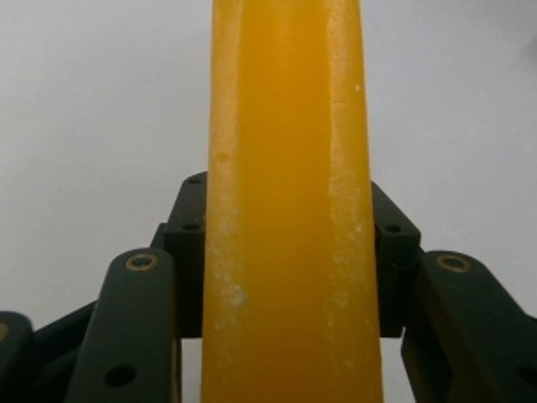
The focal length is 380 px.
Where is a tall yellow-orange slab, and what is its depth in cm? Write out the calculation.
Location: (290, 304)
Opposite edges: (207, 212), (371, 212)
Apparent size = 371 - 207 = 164 px
Actual size ≈ 3.3 cm
Depth = focal length × actual size / apparent size = 380 × 3.3 / 164 = 7.6 cm
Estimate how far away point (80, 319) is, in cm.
7.3
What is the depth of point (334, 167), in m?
0.077
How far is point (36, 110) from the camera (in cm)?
19.3
